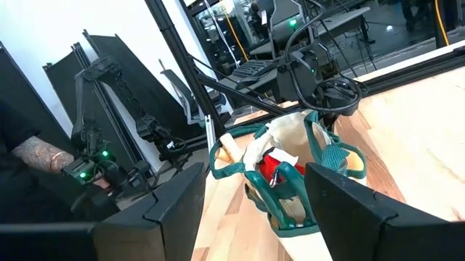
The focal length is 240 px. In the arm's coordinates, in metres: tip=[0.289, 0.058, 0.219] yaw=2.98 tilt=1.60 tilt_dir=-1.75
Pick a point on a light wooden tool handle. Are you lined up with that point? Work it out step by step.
Light wooden tool handle: pixel (233, 149)
Spot straight below the gripper: below the image
Error right in the image: about -0.046 m
Error up in the image: about 0.199 m
Image right, in the arm's axes = (cos(yaw), sin(yaw)) = (cos(2.98), sin(2.98)) = (-0.987, 0.161)
Image up, in the arm's axes = (-sin(yaw), cos(yaw)) = (-0.161, -0.987)
Move = error right * image right + error up * image up = -0.046 * (-0.987, 0.161) + 0.199 * (-0.161, -0.987) = (0.013, -0.204) m
New position = tip + move = (0.289, 0.058) + (0.013, -0.204) = (0.302, -0.146) m
Length of the move = sqrt(0.013^2 + (-0.204)^2) = 0.204 m
Lined up (within 0.02 m)? 0.204 >= 0.02, so no
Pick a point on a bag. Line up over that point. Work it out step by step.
Bag: pixel (294, 133)
Spot straight below the gripper: below the image
Error right in the image: about 0.044 m
Error up in the image: about 0.261 m
Image right, in the arm's axes = (cos(yaw), sin(yaw)) = (cos(2.98), sin(2.98)) = (-0.987, 0.161)
Image up, in the arm's axes = (-sin(yaw), cos(yaw)) = (-0.161, -0.987)
Move = error right * image right + error up * image up = 0.044 * (-0.987, 0.161) + 0.261 * (-0.161, -0.987) = (-0.085, -0.251) m
New position = tip + move = (0.289, 0.058) + (-0.085, -0.251) = (0.204, -0.193) m
Length of the move = sqrt((-0.085)^2 + (-0.251)^2) = 0.265 m
Lined up before moving (within 0.02 m)? 0.265 >= 0.02, so no
